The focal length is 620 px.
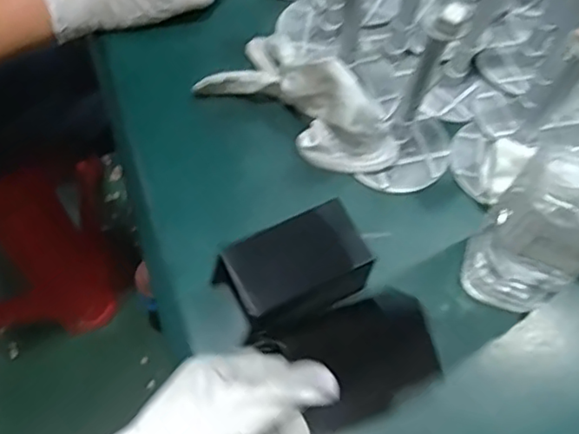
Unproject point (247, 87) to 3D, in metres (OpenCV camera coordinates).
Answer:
(-0.036, -0.111, 0.530)

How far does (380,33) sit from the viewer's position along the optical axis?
585 mm

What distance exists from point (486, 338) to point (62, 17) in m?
0.445

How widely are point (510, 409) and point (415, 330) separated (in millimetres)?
114

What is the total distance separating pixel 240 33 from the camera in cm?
58.2

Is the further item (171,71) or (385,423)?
(171,71)

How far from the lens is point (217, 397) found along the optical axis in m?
0.347

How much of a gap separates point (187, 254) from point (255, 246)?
0.245ft

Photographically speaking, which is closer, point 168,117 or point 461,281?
point 461,281

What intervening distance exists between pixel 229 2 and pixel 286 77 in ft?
0.477

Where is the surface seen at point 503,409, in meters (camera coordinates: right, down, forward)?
(0.154, 0.138, 0.448)

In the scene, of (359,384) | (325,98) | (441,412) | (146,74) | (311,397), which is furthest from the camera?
(146,74)

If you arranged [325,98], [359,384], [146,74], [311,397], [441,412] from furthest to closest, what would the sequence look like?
1. [146,74]
2. [325,98]
3. [441,412]
4. [359,384]
5. [311,397]

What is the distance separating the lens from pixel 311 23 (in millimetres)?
595

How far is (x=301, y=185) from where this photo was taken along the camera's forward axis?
51.7 centimetres

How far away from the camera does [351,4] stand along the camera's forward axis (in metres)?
0.467

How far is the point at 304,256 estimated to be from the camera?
426 mm

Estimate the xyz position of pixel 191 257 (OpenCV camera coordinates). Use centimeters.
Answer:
(-7.6, 3.1, 47.8)

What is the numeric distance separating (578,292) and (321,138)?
0.239 meters

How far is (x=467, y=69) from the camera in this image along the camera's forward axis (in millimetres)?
576

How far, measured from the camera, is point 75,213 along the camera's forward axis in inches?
47.14

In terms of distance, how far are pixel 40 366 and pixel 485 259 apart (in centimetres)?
99.8
